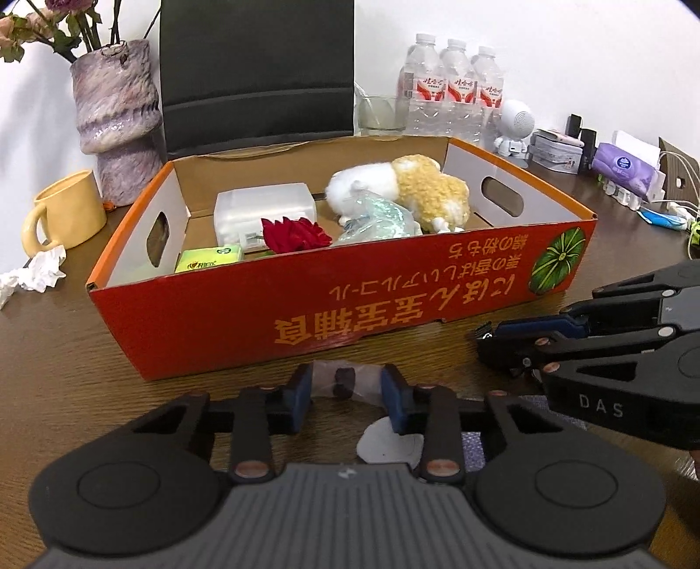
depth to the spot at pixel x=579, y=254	21.0 cm.
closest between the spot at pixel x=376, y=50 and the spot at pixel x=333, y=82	The spot at pixel x=333, y=82.
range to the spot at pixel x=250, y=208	25.2 cm.
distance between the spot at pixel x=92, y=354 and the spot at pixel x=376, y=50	57.1 cm.
